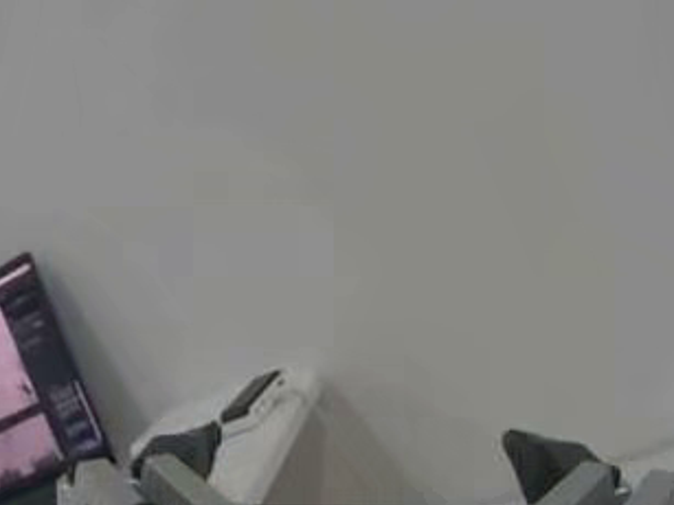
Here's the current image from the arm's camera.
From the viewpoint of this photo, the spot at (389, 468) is 75.7 cm away.
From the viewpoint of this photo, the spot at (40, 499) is 78.8 cm away.
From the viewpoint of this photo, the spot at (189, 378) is 80.3 cm away.
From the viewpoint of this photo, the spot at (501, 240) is 67.8 cm away.
